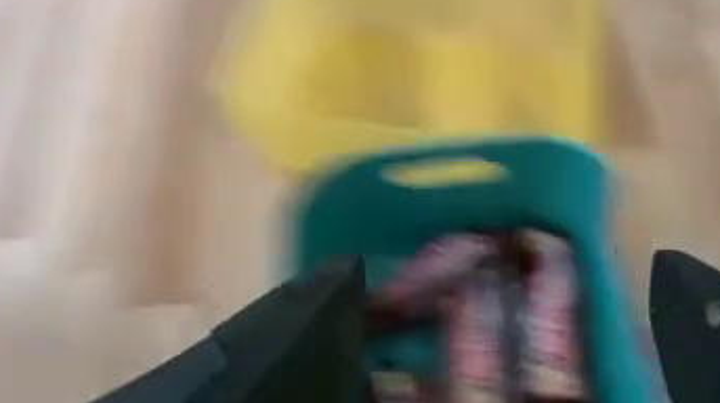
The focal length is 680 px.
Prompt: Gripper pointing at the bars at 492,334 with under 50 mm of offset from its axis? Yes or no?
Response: no

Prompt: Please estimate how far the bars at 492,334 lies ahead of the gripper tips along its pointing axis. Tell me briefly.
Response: Roughly 168 mm.

